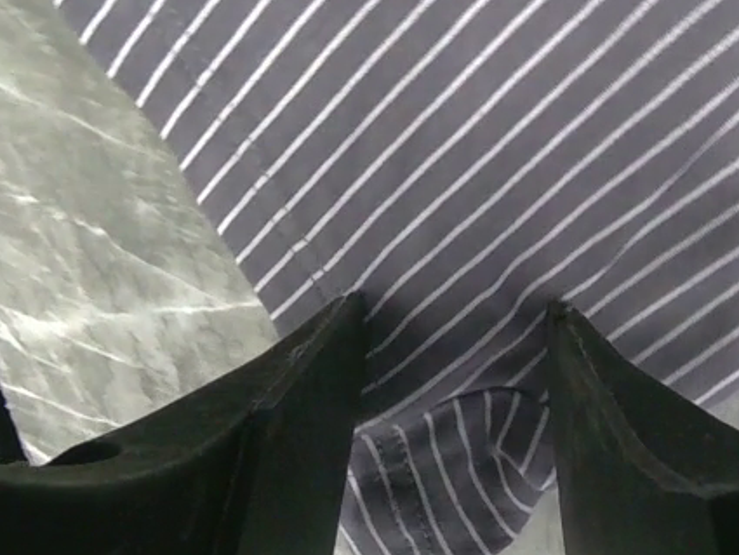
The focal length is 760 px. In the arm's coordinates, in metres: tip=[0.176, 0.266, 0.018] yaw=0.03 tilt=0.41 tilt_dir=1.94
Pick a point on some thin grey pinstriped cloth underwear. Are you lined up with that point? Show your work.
Thin grey pinstriped cloth underwear: at (679, 68)
Where the gripper would land: (452, 312)
Error right in the picture ≈ 0.039 m
Error up in the picture ≈ 0.050 m
Picture right, in the arm's axes = (cos(yaw), sin(yaw)) = (cos(0.03), sin(0.03)) = (1.000, 0.030)
Picture up, in the arm's axes = (-sin(yaw), cos(yaw)) = (-0.030, 1.000)
Move = error right × picture right + error up × picture up = 0.039 × (1.000, 0.030) + 0.050 × (-0.030, 1.000) = (0.037, 0.051) m
Goal = tip + move = (0.176, 0.266) + (0.037, 0.051) = (0.213, 0.317) m
Distance to move = √(0.037² + 0.051²) = 0.063 m
Lined up (within 0.02 m)? 0.063 ≥ 0.02, so no
